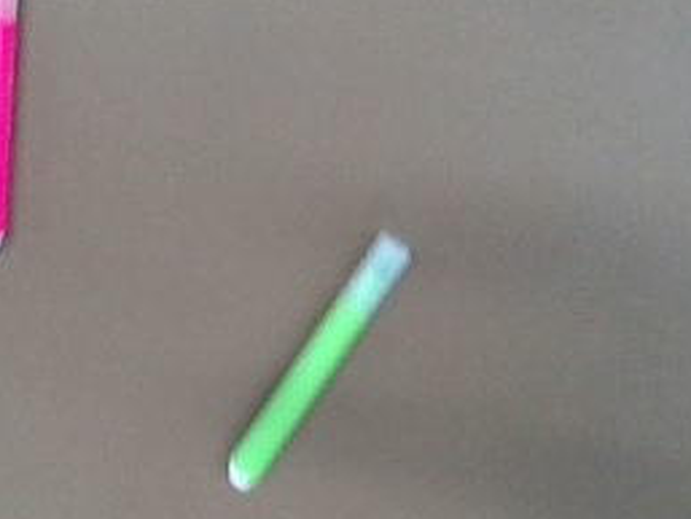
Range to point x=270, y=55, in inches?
17.0
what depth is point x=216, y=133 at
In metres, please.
0.438
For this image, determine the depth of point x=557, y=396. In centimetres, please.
48.8
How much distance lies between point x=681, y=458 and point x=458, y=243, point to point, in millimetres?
151
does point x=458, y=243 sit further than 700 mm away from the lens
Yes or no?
No.
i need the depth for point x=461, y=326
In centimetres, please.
47.4
